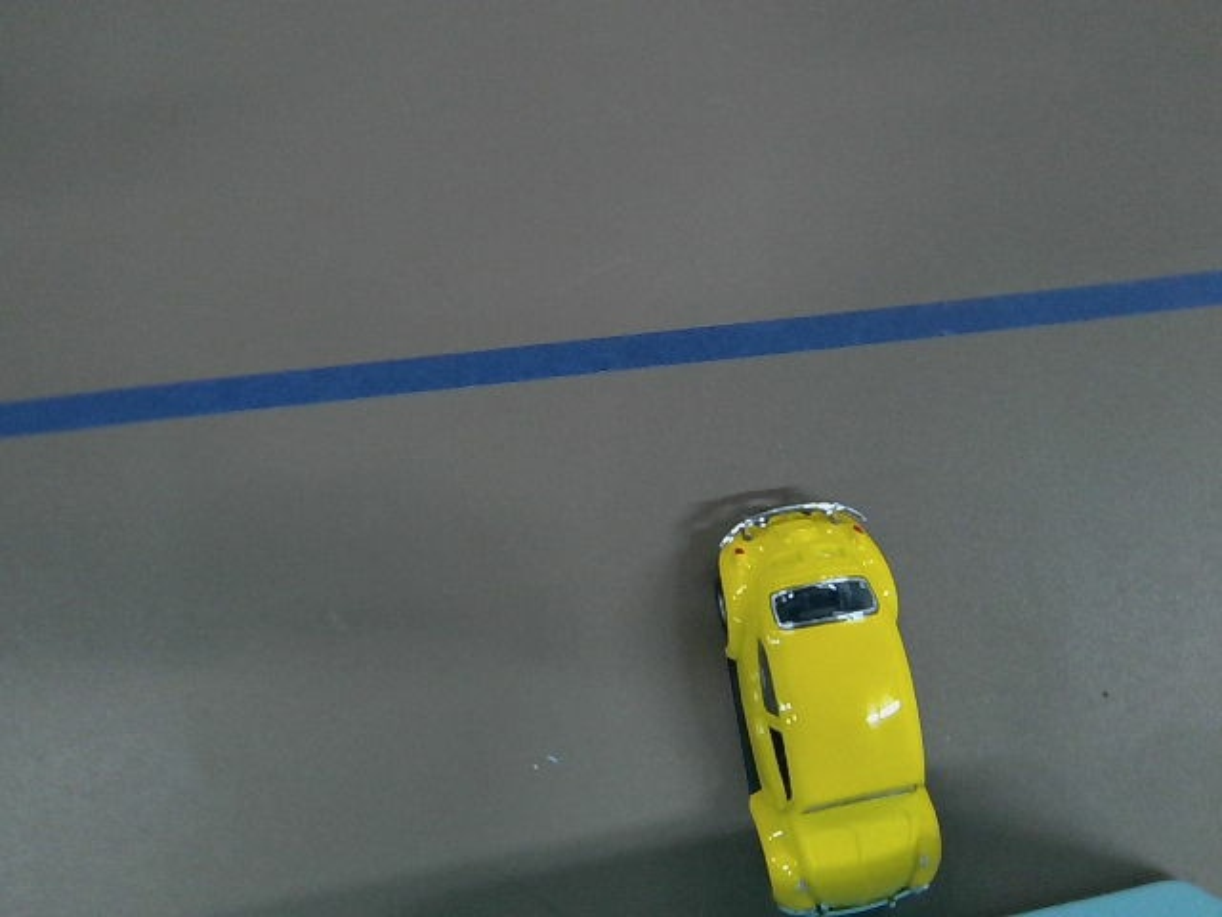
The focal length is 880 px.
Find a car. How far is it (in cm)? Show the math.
Location: (808, 602)
Edges: (739, 723), (914, 692)
Size in pixels = sqrt((914 - 739)^2 + (723 - 692)^2) = 178 px
Actual size: about 4.6 cm
Distance from the camera = focal length * actual size / size in pixels = 880 * 4.6 / 178 = 22.7 cm
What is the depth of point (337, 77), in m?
0.260
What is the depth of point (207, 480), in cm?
25.5
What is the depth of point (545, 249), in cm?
26.0
